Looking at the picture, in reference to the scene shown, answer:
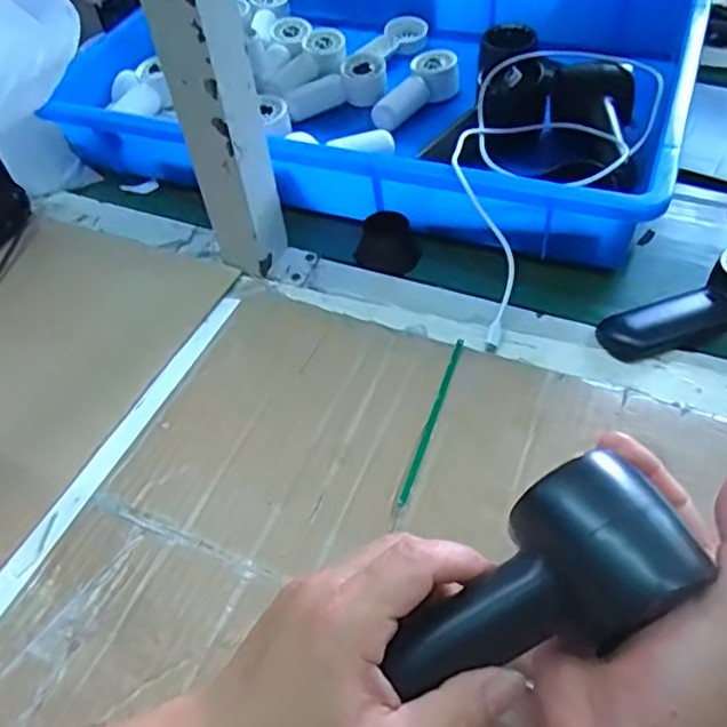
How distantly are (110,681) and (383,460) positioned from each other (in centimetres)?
18.8

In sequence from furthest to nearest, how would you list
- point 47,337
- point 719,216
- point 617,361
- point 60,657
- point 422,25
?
point 422,25, point 719,216, point 47,337, point 617,361, point 60,657

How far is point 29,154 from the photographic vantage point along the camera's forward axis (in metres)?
0.602

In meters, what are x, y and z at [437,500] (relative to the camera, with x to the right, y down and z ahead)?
(0.043, 0.080, 0.380)

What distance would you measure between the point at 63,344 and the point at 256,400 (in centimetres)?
15.9

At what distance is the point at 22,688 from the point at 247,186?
333 mm

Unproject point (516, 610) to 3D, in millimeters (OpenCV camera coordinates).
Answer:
(60, 98, 256)

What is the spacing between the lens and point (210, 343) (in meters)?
0.477

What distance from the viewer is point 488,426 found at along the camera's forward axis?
40.8cm

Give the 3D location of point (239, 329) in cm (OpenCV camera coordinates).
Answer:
(-9.2, -2.5, 48.2)

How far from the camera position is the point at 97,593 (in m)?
0.362

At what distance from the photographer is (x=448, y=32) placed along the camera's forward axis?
2.424 feet

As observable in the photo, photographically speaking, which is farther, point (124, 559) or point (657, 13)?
point (657, 13)

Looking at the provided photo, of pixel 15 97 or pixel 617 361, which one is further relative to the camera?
pixel 15 97

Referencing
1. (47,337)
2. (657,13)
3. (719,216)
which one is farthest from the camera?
(657,13)

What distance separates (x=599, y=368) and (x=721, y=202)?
0.760 ft

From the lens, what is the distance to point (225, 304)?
0.498 m

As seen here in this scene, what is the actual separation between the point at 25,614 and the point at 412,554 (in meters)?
0.238

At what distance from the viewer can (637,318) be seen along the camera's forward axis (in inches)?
17.69

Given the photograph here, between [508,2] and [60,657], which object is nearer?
[60,657]

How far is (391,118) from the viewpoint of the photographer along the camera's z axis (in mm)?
627

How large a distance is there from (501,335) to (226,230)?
0.724ft

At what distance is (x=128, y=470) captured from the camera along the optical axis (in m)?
0.411
